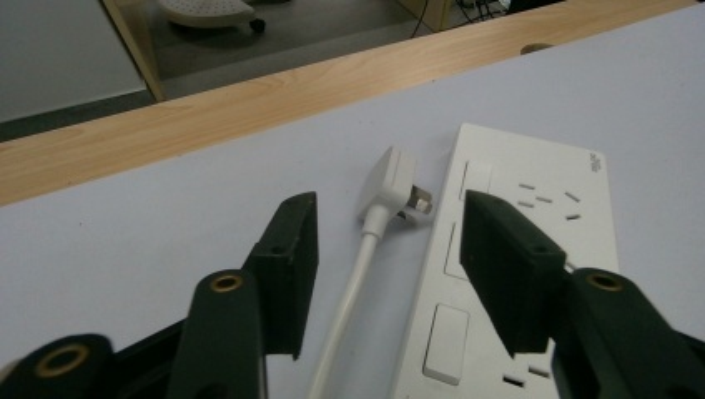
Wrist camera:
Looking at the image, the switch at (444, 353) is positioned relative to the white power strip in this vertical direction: down.
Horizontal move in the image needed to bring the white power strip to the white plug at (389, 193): left.
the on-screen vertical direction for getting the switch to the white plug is up
